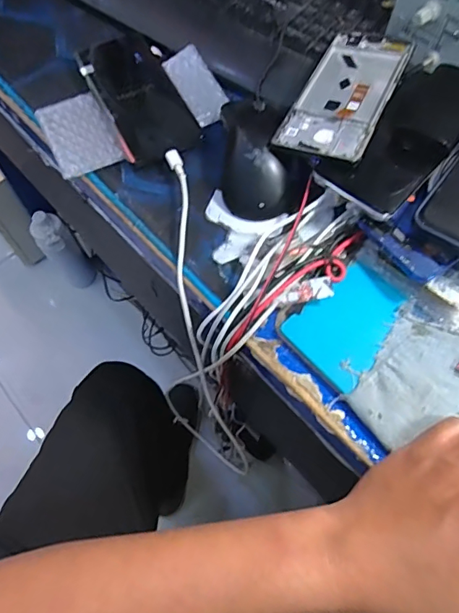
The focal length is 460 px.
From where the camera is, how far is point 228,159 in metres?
0.398

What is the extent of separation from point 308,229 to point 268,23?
23.4 cm

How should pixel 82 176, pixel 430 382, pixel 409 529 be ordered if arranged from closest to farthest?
pixel 409 529
pixel 430 382
pixel 82 176

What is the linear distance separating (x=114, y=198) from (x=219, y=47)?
0.642ft

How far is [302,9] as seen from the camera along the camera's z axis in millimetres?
470

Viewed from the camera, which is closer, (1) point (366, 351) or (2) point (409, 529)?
(2) point (409, 529)

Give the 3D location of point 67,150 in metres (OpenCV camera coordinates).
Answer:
(-0.148, -0.142, 0.423)

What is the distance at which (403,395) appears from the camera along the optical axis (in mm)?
323

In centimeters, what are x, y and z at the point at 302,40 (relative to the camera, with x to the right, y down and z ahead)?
(7.1, -25.8, 45.0)

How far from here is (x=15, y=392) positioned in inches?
54.18

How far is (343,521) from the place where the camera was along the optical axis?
0.884 ft

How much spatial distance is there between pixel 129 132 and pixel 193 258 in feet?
0.482

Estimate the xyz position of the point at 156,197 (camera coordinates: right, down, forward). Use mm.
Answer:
(-65, -97, 413)

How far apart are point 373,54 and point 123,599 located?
46.4 cm

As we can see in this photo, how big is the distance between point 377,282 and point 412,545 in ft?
0.618

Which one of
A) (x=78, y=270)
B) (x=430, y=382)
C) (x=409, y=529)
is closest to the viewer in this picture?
(x=409, y=529)

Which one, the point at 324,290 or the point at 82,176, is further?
the point at 82,176

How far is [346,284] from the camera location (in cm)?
36.6

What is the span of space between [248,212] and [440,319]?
172 millimetres

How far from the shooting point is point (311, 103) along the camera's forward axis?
40.1cm

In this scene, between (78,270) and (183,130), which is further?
(78,270)

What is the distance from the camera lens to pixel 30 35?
0.508 metres

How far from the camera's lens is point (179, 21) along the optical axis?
0.482 metres
